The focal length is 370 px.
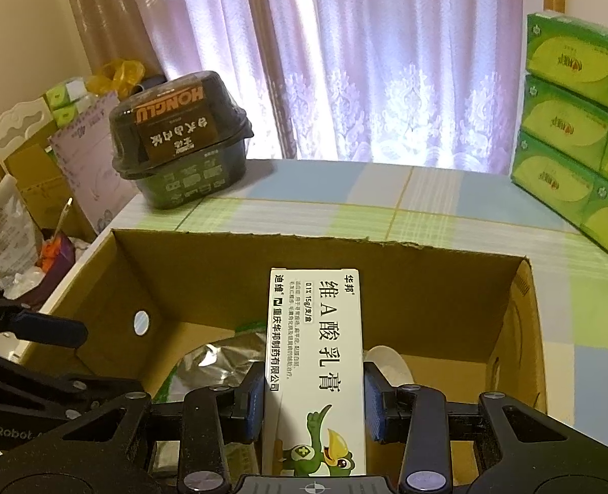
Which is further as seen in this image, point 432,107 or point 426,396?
point 432,107

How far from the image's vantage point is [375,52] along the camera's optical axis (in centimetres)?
129.3

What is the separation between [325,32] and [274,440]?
4.880ft

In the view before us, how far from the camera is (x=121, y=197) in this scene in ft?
4.50

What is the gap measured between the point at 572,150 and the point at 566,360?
27.8 centimetres

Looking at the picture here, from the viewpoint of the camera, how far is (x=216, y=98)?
55.3 cm

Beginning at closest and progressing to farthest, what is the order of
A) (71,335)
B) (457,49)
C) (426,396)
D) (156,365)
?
(426,396) < (71,335) < (156,365) < (457,49)

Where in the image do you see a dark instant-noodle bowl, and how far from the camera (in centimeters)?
(181,137), 54.7 centimeters

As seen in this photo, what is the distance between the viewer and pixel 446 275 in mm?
268

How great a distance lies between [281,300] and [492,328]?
232 millimetres

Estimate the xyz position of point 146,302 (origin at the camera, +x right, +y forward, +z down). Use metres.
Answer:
(-0.177, 0.398, 0.059)

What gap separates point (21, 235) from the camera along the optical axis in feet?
3.42

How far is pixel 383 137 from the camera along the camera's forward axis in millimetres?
1506

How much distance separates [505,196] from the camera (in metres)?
0.52

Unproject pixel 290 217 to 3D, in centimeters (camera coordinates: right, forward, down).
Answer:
(-2.0, 55.4, -4.3)

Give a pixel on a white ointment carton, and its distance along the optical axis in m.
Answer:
(315, 365), 0.119 m

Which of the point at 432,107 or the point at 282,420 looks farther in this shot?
the point at 432,107

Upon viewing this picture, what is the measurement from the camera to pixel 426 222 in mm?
501

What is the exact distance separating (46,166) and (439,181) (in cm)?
120.7

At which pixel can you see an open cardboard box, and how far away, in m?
(315, 246), 0.287 m
